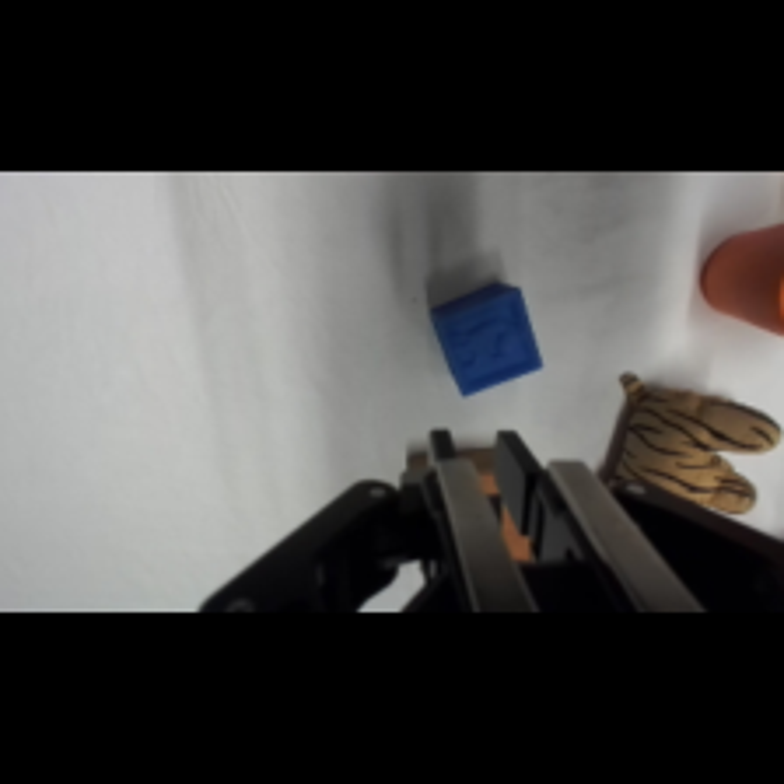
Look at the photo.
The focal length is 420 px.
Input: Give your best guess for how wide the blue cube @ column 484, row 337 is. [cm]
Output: 5.5cm
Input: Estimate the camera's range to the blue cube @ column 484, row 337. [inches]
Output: 10.4in
